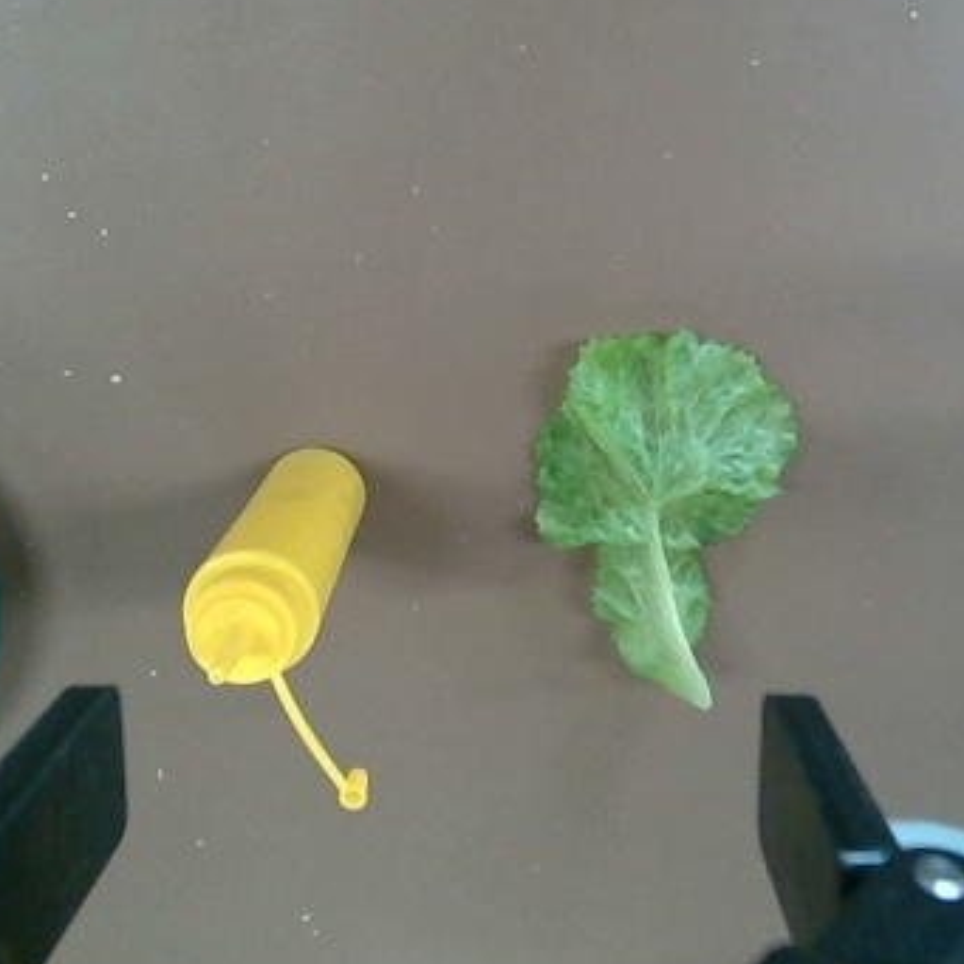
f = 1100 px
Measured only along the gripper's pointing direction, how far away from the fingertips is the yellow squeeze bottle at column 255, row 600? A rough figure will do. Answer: 20 centimeters.
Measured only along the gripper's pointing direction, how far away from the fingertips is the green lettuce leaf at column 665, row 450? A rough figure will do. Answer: 33 centimeters.
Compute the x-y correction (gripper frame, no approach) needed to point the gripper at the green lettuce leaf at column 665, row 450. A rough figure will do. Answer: 8 centimeters right, 4 centimeters down.
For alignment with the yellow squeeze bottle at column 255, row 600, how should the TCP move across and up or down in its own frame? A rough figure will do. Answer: 8 centimeters left, 6 centimeters down.
